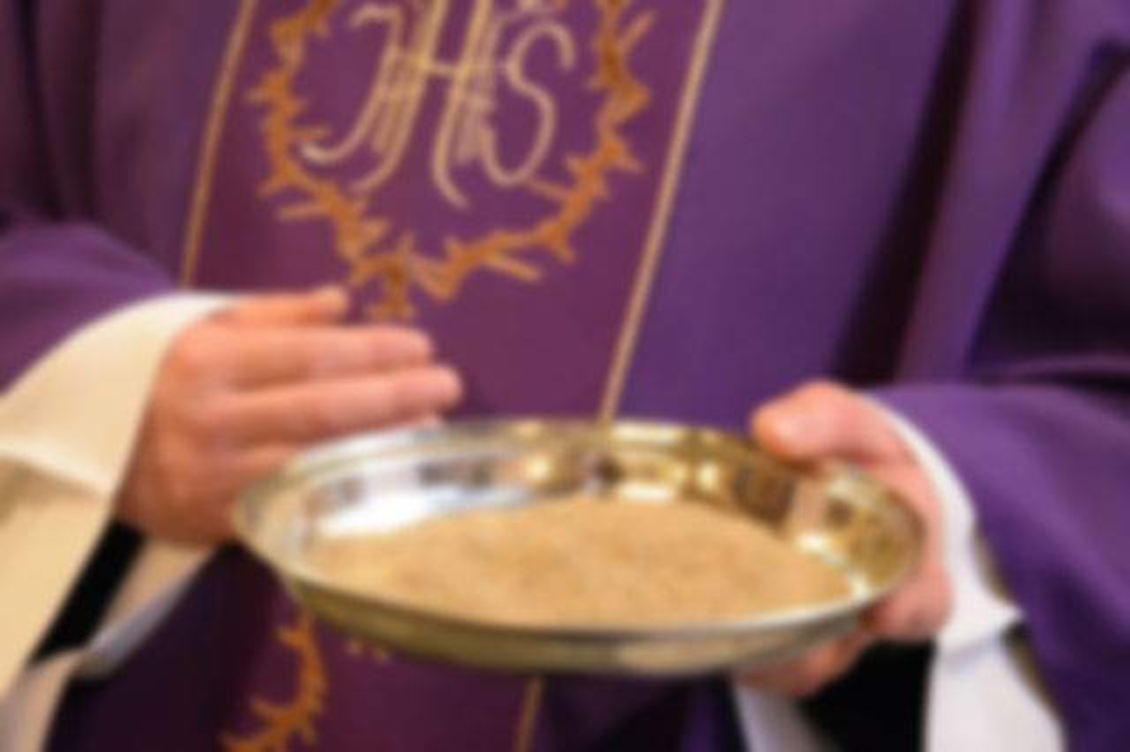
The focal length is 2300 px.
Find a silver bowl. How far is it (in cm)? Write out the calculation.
Pixel: (553, 473)
Endpoints: (235, 516), (919, 548)
Size in the image = √((919 - 235)² + (548 - 516)²) = 685 px
True size ≈ 22.5 cm
Depth = focal length × true size / size in the image = 2300 × 22.5 / 685 = 75.5 cm
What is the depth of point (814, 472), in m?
0.761
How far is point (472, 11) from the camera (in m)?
0.947
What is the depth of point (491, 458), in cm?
79.7
